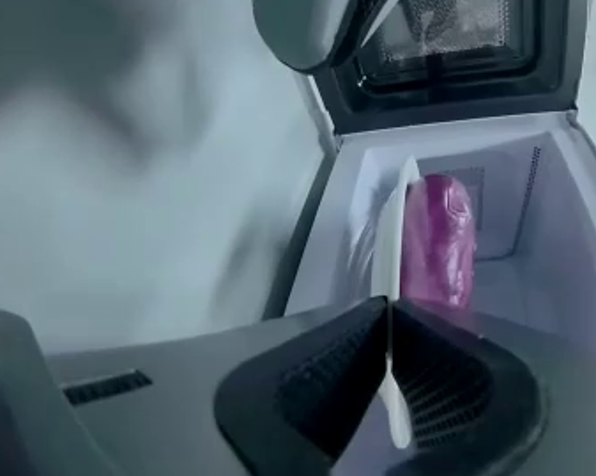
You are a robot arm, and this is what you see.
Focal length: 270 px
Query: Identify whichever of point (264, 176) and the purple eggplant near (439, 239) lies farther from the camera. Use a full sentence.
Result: Of point (264, 176) and the purple eggplant near (439, 239), the one farther from the camera is point (264, 176).
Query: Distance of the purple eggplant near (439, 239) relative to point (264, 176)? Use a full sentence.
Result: The actual distance between point (264, 176) and the purple eggplant near (439, 239) is close to 13.4 centimeters.
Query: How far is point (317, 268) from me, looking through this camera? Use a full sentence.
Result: From the viewpoint of this photo, point (317, 268) is 19.8 centimeters away.
